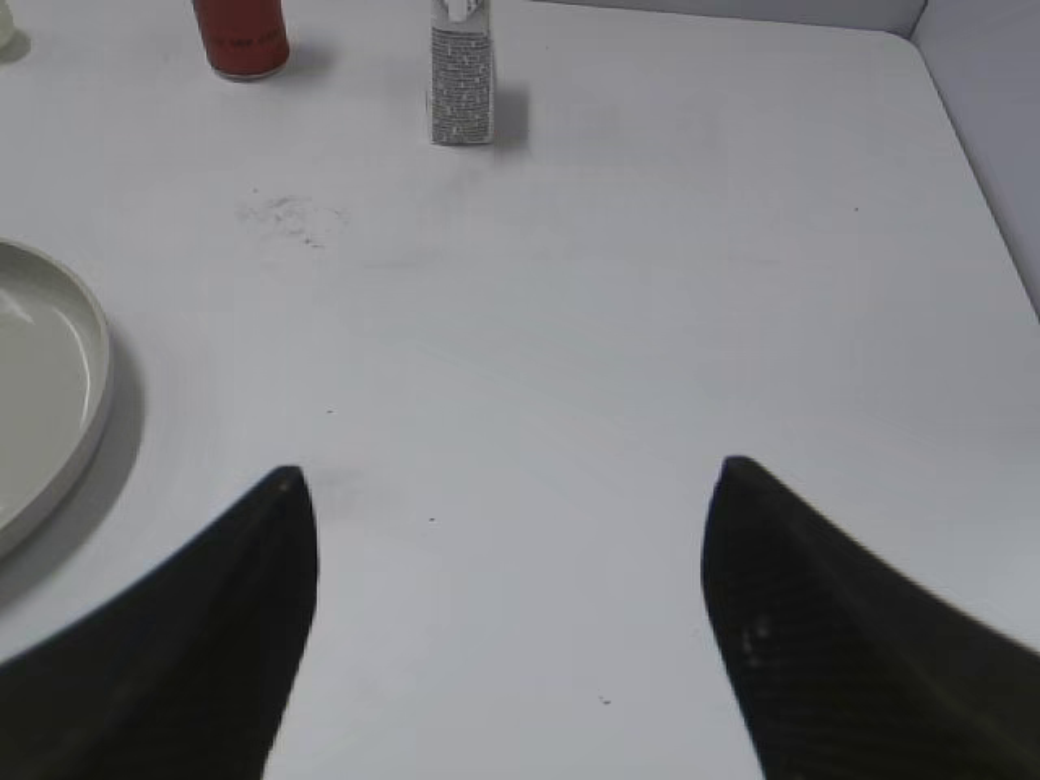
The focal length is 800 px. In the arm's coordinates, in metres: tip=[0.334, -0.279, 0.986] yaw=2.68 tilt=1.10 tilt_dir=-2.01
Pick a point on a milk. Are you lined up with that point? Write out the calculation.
Milk: at (463, 75)
Going straight down, the gripper lands: below the image
Error right in the image ≈ -0.032 m
Error up in the image ≈ 0.378 m
Image right, in the arm's axes = (cos(yaw), sin(yaw)) = (cos(2.68), sin(2.68)) = (-0.895, 0.445)
Image up, in the arm's axes = (-sin(yaw), cos(yaw)) = (-0.445, -0.895)
Move = error right × image right + error up × image up = -0.032 × (-0.895, 0.445) + 0.378 × (-0.445, -0.895) = (-0.140, -0.353) m
Goal = tip + move = (0.334, -0.279) + (-0.140, -0.353) = (0.194, -0.632) m
Distance to move = √((-0.140)² + (-0.353)²) = 0.380 m
Lined up (within 0.02 m)? 0.380 ≥ 0.02, so no
